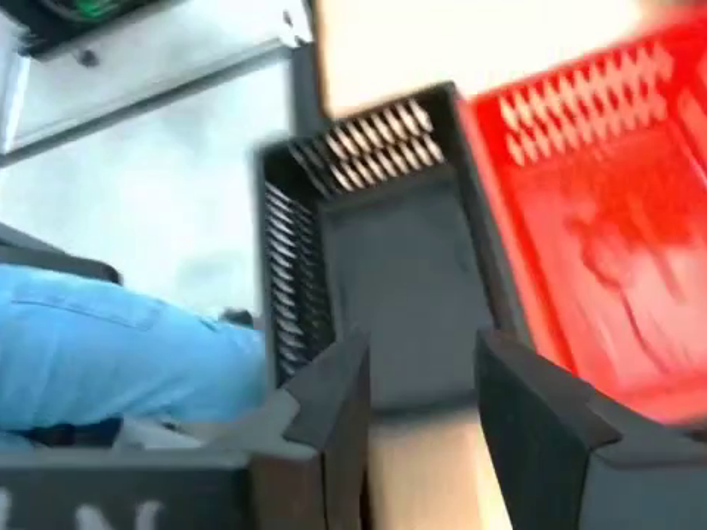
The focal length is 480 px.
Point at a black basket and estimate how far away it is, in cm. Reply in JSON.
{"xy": [385, 262], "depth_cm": 26.4}
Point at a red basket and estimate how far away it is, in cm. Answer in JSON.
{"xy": [669, 184], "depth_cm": 23.5}
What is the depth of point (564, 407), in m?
0.067
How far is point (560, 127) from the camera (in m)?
0.261
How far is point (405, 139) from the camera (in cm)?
28.1
